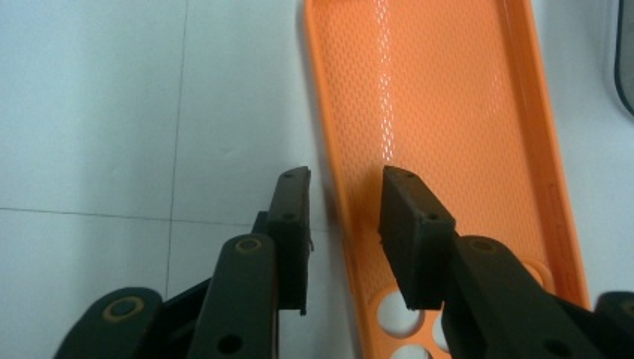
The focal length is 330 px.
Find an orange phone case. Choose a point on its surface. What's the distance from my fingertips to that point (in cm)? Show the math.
Where the fingertips would meet: pixel (342, 198), depth ≈ 11.2 cm
Orange phone case: pixel (434, 105), depth ≈ 11.6 cm
Forward = object depth − fingertip depth = 11.6 − 11.2 = 0.4 cm
Right of the fingertips ≈ 3.3 cm
Down from the fingertips ≈ -3.3 cm
Straight-line distance = √(forward² + right² + down²) = √(0.4² + 3.3² + (-3.3)²) = 4.7 cm
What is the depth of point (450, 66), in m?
0.116
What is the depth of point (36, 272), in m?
0.110
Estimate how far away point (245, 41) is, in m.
0.113
